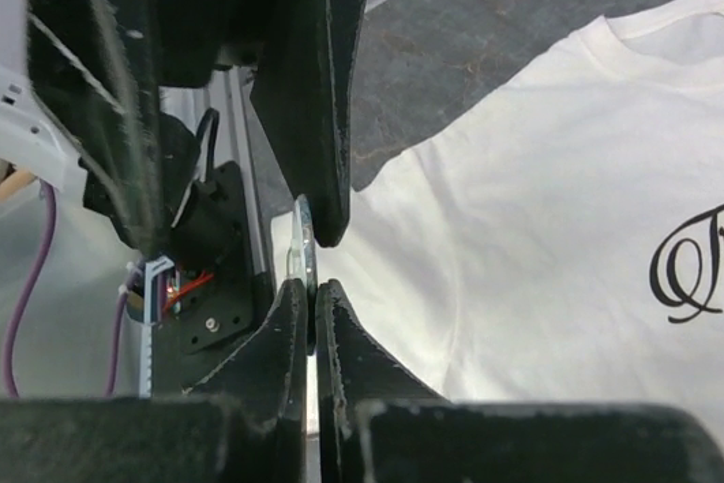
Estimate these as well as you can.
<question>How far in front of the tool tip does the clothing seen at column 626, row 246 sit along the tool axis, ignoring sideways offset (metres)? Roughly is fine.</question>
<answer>0.13 m ahead.</answer>
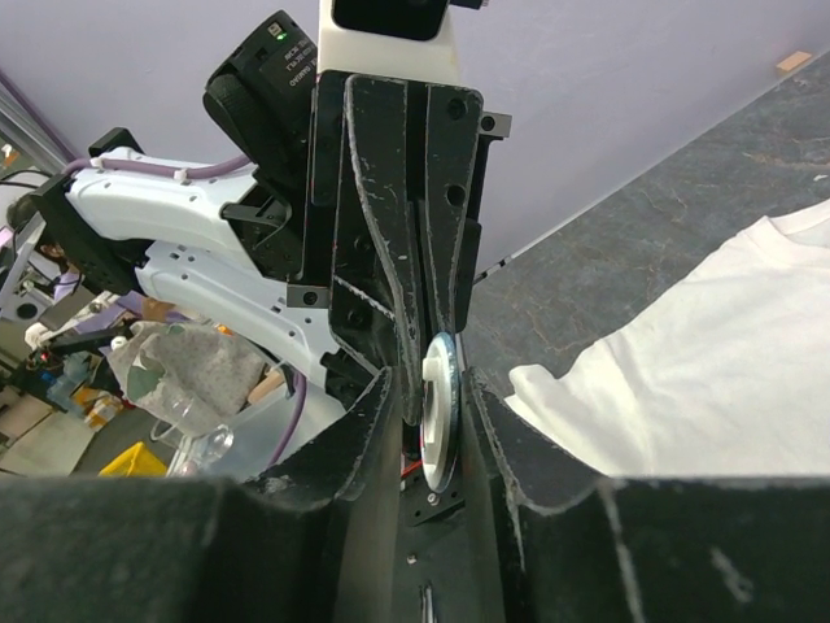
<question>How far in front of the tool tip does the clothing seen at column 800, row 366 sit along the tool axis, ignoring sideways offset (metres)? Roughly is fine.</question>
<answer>0.13 m ahead.</answer>
